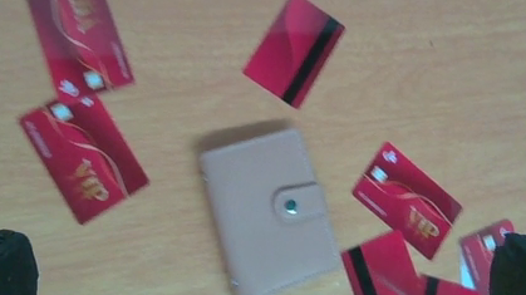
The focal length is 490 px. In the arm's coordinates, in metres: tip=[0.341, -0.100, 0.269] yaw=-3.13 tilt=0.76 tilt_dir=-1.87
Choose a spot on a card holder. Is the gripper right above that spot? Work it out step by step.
Card holder: pixel (265, 191)
Spot straight below the gripper: (159, 231)
Gap right in the image ≈ 0.069 m
Gap up in the image ≈ 0.028 m
Image right, in the arm's axes = (cos(yaw), sin(yaw)) = (cos(-3.13), sin(-3.13)) = (-1.000, -0.012)
Image up, in the arm's axes = (-sin(yaw), cos(yaw)) = (0.012, -1.000)
Move = gap right × image right + gap up × image up = 0.069 × (-1.000, -0.012) + 0.028 × (0.012, -1.000) = (-0.069, -0.029) m
Target = tip + move = (0.341, -0.100) + (-0.069, -0.029) = (0.272, -0.129) m
Distance to move = √((-0.069)² + (-0.029)²) = 0.075 m
Lined up (within 0.02 m)? 0.075 ≥ 0.02, so no
